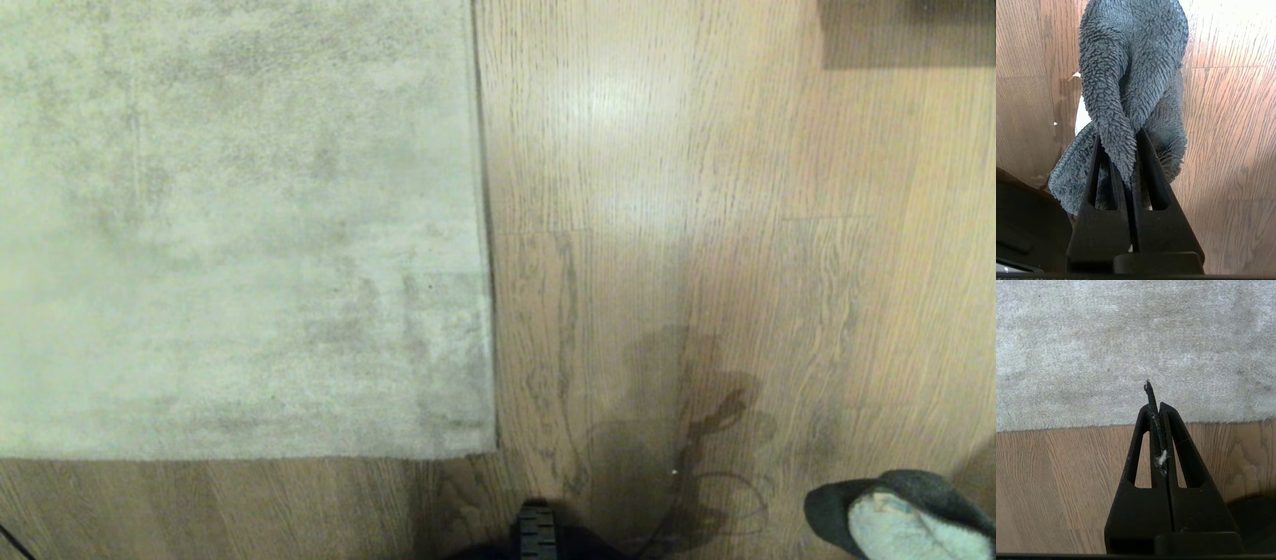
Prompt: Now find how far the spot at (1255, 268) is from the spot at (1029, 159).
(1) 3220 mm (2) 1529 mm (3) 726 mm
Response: 3

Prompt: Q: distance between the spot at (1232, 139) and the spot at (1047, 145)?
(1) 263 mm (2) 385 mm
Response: 2

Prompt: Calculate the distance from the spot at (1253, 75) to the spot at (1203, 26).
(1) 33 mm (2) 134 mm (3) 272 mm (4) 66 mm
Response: 2

